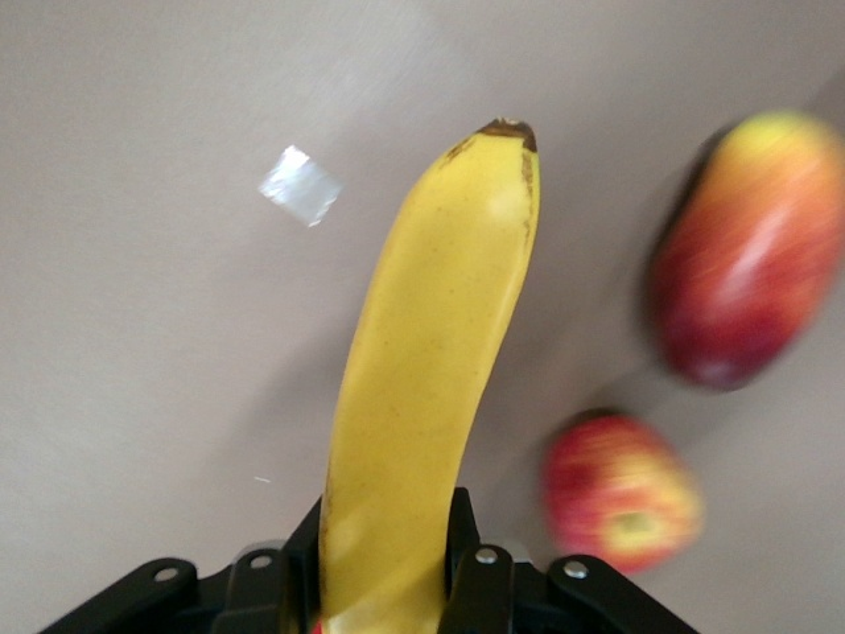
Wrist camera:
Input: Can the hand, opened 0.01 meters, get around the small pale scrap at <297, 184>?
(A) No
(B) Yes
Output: A
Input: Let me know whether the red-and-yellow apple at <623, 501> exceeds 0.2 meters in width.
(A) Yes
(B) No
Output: B
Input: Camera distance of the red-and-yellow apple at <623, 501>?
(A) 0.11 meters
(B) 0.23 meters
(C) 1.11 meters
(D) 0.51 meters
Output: B
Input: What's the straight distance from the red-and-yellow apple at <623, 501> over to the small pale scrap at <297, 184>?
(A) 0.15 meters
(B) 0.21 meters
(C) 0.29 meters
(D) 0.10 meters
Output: B
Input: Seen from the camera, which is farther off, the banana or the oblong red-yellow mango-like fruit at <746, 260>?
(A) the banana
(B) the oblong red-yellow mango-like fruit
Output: B
